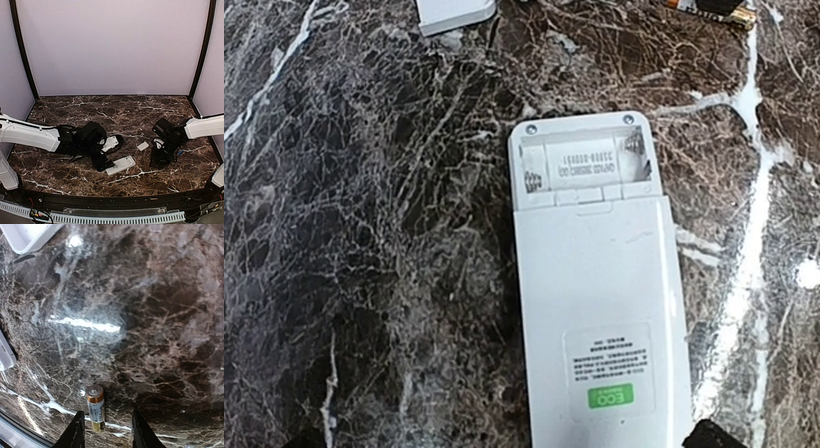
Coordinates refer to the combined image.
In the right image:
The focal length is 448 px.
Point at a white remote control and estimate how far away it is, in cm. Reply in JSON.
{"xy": [599, 320], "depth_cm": 14.0}
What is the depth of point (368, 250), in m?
0.174
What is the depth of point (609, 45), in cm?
18.0
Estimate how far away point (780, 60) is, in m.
0.168
